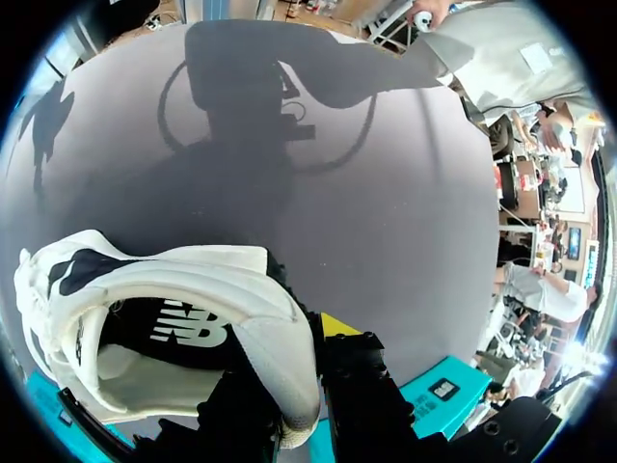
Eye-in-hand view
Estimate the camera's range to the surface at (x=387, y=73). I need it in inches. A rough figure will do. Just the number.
9

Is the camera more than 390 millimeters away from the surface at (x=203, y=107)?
no

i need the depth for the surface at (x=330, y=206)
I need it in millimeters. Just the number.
216

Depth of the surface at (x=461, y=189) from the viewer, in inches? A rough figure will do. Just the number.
12

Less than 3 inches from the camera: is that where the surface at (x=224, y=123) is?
no

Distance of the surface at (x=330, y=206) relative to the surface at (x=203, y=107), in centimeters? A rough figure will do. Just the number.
18

